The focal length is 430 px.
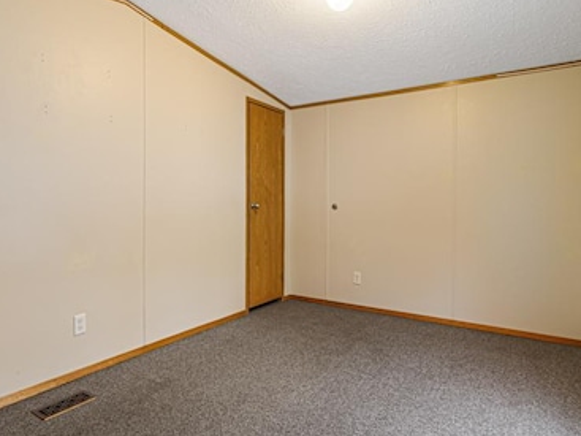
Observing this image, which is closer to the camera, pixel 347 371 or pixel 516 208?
pixel 347 371

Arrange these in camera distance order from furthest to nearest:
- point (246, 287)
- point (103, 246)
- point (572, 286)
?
1. point (246, 287)
2. point (572, 286)
3. point (103, 246)

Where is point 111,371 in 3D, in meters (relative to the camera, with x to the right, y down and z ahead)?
(-1.11, 0.94, 2.55)

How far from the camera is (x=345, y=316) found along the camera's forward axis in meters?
4.02

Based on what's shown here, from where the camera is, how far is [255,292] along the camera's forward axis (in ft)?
13.4

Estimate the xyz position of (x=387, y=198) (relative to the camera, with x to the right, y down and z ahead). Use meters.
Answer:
(0.87, -0.18, 4.05)

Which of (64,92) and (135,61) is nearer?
(64,92)

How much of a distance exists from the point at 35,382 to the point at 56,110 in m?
1.51

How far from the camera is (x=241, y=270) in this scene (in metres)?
3.90

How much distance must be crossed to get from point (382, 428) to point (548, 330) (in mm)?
2051

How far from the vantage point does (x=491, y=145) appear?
11.8 ft

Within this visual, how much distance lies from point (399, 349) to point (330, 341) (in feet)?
1.64

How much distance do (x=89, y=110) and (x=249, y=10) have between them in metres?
1.24

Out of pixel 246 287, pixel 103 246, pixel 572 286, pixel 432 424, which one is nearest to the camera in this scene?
pixel 432 424

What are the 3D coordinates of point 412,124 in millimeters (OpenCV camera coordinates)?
(1063, -837, 3909)

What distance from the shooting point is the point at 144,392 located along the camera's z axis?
2.30 metres

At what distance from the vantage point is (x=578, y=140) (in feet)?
10.8

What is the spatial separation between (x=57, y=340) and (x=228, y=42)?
7.89 ft

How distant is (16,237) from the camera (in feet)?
6.97

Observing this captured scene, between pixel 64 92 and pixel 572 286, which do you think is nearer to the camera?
pixel 64 92

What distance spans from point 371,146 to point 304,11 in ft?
5.32

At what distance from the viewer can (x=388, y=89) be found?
13.0ft

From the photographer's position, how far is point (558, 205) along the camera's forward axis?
11.1 feet
